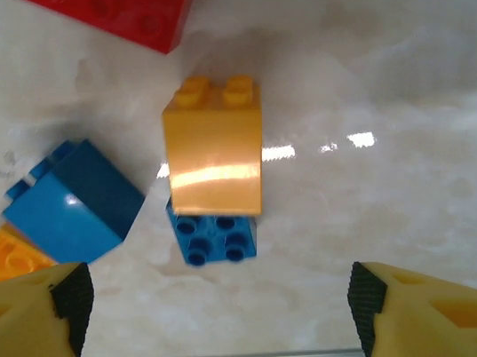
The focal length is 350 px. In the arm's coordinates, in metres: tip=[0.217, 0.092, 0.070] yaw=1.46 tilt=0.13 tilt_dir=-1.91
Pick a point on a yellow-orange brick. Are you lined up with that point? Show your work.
Yellow-orange brick: at (212, 149)
Going straight down, the gripper lands at: (231, 212)
Error right in the picture ≈ -0.007 m
Error up in the picture ≈ 0.023 m
Picture right, in the arm's axes = (cos(yaw), sin(yaw)) = (cos(1.46), sin(1.46)) = (0.111, 0.994)
Picture up, in the arm's axes = (-sin(yaw), cos(yaw)) = (-0.994, 0.111)
Move = error right × picture right + error up × picture up = -0.007 × (0.111, 0.994) + 0.023 × (-0.994, 0.111) = (-0.024, -0.004) m
New position = tip + move = (0.217, 0.092) + (-0.024, -0.004) = (0.193, 0.088) m
Length of the move = √((-0.024)² + (-0.004)²) = 0.024 m
Lined up (within 0.02 m)? 0.024 ≥ 0.02, so no
